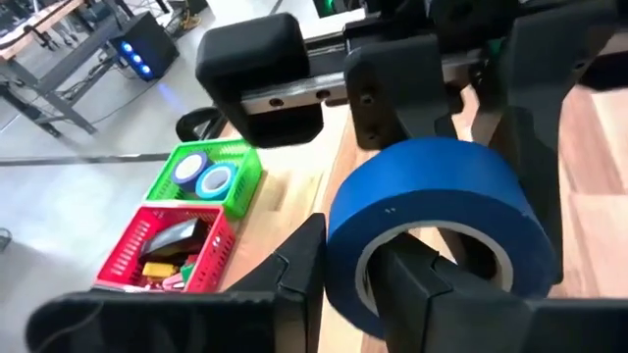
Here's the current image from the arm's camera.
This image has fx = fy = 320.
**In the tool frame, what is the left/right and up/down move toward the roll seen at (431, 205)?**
right 0.018 m, up 0.023 m

